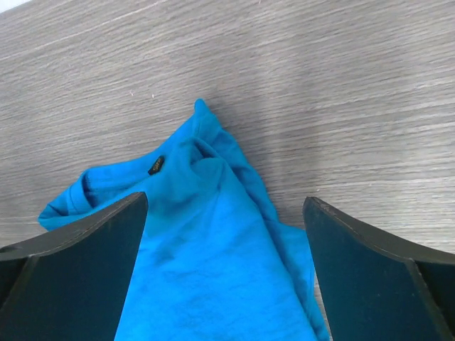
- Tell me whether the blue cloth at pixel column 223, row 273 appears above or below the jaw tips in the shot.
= below
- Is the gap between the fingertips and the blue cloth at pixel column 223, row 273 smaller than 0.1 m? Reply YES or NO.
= YES
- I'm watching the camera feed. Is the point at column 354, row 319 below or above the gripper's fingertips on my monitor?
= below
